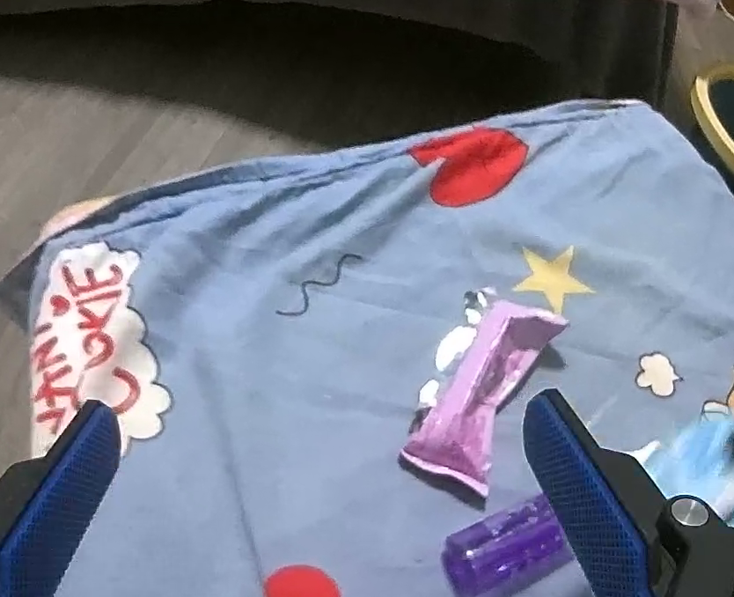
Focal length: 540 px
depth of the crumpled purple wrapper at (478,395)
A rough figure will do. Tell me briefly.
Around 265 millimetres.
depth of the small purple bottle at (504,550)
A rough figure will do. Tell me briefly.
Around 215 millimetres.
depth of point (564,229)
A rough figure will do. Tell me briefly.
Around 347 millimetres.
